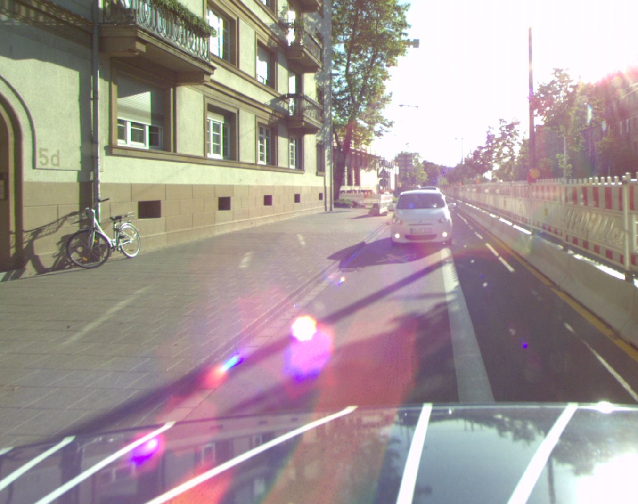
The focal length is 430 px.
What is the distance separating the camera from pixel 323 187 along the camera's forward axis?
84.7 ft

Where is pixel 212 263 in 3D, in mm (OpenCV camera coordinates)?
(-2111, 186, 10282)

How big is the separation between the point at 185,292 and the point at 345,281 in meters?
2.62

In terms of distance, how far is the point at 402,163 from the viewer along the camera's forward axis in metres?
51.3

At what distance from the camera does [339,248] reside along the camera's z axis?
1181cm

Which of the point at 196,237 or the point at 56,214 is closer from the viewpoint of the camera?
the point at 56,214

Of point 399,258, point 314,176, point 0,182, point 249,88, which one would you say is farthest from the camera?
point 314,176

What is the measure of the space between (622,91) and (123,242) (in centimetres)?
7072

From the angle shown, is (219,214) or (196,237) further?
(219,214)

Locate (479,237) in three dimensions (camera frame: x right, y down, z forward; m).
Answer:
(5.29, -0.41, 13.38)

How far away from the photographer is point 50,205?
352 inches

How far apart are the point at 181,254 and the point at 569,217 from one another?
9034mm

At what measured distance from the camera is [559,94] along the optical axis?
13338mm

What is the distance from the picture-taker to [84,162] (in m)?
9.49

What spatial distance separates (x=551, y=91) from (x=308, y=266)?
35.4 feet

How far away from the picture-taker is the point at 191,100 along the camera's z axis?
41.5 feet

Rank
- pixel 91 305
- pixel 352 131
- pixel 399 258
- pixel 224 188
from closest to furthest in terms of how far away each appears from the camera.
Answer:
pixel 91 305 < pixel 399 258 < pixel 224 188 < pixel 352 131

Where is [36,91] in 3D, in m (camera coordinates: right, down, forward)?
(-4.61, -2.81, 8.43)

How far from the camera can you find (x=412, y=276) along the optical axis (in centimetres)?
818

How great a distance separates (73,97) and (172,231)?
4046 millimetres

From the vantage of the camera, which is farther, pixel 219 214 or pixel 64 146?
pixel 219 214

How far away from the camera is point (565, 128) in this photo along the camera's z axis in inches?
541

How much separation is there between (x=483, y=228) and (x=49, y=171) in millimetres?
12146
